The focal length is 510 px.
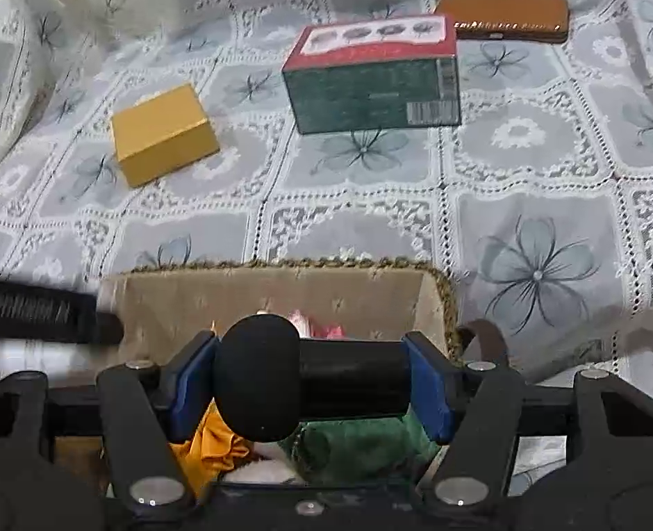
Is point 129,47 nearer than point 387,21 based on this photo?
No

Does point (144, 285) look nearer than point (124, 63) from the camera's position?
Yes

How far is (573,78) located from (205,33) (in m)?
0.462

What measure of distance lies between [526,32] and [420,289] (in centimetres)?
32.1

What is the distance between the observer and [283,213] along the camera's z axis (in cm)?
34.5

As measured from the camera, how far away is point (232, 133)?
17.51 inches

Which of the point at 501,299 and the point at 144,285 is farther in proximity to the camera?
the point at 144,285

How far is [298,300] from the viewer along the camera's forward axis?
12.65 inches

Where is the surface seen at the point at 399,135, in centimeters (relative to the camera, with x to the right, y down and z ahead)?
(5.7, -10.0, 39.3)

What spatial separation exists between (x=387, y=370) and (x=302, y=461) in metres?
0.121

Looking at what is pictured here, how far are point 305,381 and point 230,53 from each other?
528mm

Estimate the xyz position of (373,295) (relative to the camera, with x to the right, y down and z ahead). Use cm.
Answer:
(2.8, 1.8, 30.9)

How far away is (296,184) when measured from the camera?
0.365 meters

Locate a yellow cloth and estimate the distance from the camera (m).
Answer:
(217, 443), 0.269 m

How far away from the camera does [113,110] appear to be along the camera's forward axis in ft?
1.718

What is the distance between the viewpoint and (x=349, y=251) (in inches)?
12.65

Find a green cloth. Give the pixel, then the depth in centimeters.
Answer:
(356, 443), 21.2 centimeters

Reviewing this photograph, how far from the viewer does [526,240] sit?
0.969 ft

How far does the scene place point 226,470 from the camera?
274 millimetres
